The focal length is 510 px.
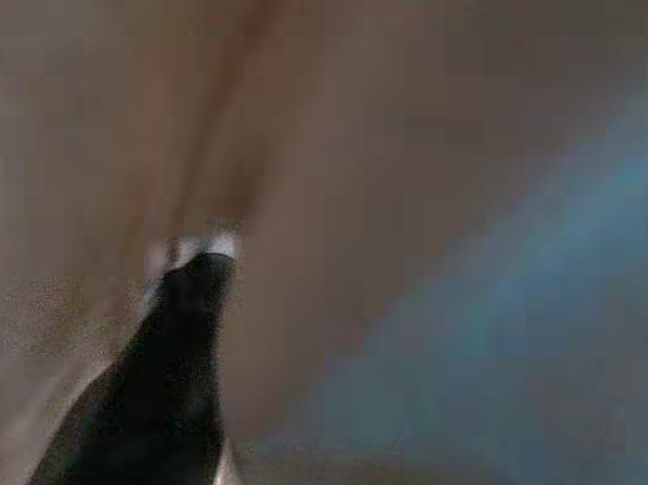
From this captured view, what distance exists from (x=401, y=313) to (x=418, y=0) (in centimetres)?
4.3

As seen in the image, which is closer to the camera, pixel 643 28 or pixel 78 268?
pixel 643 28

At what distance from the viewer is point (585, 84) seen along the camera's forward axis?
64 millimetres

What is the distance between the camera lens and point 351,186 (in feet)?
0.233

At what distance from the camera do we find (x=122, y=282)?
8.5 cm

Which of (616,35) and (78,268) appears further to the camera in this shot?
(78,268)

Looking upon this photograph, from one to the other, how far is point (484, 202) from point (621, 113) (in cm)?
2.0

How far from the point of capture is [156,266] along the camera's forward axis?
0.278ft

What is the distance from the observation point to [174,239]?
0.084m

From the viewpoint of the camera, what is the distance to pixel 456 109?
6.8 centimetres

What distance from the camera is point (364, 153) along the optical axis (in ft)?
0.232

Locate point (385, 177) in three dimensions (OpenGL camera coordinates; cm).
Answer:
(0.8, 0.9, -7.0)

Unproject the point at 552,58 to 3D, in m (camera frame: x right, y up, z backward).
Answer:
(0.029, 0.023, -0.064)

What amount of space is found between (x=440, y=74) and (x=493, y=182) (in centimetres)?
1.6

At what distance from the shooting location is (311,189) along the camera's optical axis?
0.240ft

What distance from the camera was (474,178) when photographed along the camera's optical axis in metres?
0.067

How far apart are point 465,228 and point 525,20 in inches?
1.09

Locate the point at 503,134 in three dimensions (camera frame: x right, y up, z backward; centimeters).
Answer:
(2.3, 1.4, -6.6)

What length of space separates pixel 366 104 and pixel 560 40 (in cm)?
2.6

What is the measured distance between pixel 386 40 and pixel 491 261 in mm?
33
